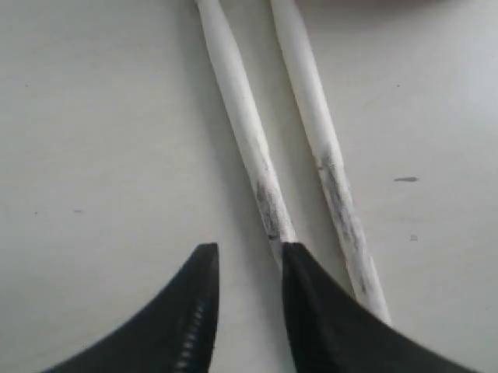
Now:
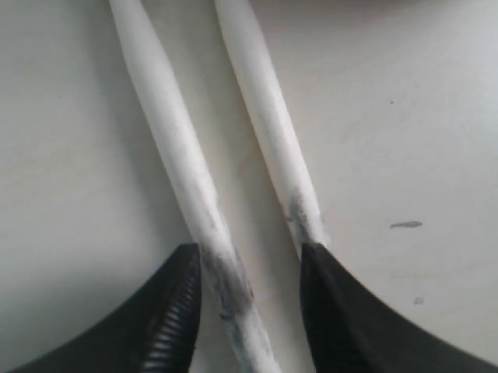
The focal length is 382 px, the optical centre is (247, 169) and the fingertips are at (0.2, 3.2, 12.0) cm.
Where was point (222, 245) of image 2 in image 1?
[272, 184]
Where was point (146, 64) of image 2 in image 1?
[222, 51]
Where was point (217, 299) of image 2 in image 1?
[267, 224]
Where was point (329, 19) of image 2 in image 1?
[356, 20]
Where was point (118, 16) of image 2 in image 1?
[203, 15]
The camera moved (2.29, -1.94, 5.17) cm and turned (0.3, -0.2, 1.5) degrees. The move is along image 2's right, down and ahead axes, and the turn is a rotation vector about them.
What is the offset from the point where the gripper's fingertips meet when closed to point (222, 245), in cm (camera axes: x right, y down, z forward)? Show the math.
Same point in image 1: (272, 184)
Lens distortion: small
With the camera's turn undone = (272, 184) rotated by (-0.3, 0.2, -1.5) degrees = (274, 185)
Parallax in y = 185 − 245 = -60 px
Pixels from centre = 185 − 169 = 16 px
Depth = (focal length × move down − pixels from centre × move ahead) / parallax = (382 × (-1.94) − 16 × 5.17) / (-60) = (-741.08 − 82.72) / (-60) = -823.8 / (-60) = 13.7 cm
Right of the camera = (x − centre x) × depth / focal length = (222 − 247) × 13.7 / 382 = -0.9 cm
Down from the camera = (y − centre y) × depth / focal length = (245 − 169) × 13.7 / 382 = 2.7 cm
Offset = (right, down, depth) − fingertips = (-0.9, 2.7, 13.7) − (0.2, 3.2, 12.0) = (-1.1, -0.5, 1.7) cm
Between the fingers? no
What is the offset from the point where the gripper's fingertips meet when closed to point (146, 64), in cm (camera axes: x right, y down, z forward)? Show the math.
Same point in image 1: (222, 51)
Lens distortion: small
With the camera's turn undone = (222, 51) rotated by (-0.3, 0.2, -1.5) degrees = (220, 54)
Parallax in x = 220 − 146 = 74 px
Pixels from centre = 220 − 247 = -27 px
Depth = (focal length × move right − pixels from centre × move ahead) / parallax = (382 × 2.29 − (-27) × 5.17) / 74 = (874.78 − (-139.59)) / 74 = 1014.37 / 74 = 13.7 cm
Right of the camera = (x − centre x) × depth / focal length = (146 − 247) × 13.7 / 382 = -3.6 cm
Down from the camera = (y − centre y) × depth / focal length = (64 − 169) × 13.7 / 382 = -3.8 cm
Offset = (right, down, depth) − fingertips = (-3.6, -3.8, 13.7) − (0.2, 3.2, 12.0) = (-3.8, -7.0, 1.7) cm
Between the fingers? no
